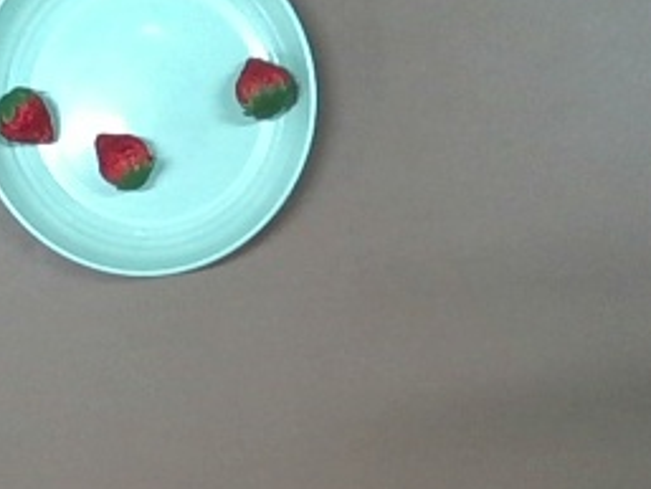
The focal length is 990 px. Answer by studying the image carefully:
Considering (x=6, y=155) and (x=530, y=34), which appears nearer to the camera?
(x=6, y=155)

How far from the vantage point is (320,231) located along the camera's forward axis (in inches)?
23.74

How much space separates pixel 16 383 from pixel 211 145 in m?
0.191

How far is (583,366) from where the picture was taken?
620 mm

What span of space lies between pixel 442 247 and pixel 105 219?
0.203 meters

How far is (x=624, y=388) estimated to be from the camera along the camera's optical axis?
24.53 inches

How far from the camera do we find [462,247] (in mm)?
610

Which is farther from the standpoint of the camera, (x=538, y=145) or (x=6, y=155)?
(x=538, y=145)

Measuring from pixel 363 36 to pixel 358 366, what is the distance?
0.642ft

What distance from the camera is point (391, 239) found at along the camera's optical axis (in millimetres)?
607

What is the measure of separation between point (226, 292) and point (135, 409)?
9.3cm

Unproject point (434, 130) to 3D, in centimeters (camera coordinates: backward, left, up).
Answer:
(-60.6, -6.3, 6.6)

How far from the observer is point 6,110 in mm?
561

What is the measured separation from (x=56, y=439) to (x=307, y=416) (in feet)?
0.521

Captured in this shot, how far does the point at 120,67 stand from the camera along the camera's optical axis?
0.584 metres

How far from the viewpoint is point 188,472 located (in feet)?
1.982

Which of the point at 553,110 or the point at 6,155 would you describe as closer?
the point at 6,155

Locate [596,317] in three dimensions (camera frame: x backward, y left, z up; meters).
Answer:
(-0.619, -0.163, -0.046)

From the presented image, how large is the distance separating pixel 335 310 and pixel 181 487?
0.148m

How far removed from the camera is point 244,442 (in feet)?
1.987

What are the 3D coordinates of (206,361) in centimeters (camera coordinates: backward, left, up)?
(-60.2, 7.4, -7.2)
